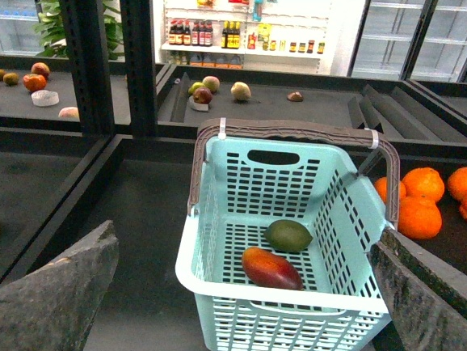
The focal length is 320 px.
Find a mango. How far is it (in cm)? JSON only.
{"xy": [272, 268], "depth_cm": 52.5}
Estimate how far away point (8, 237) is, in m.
0.658
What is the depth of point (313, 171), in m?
0.663
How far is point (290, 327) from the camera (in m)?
0.393
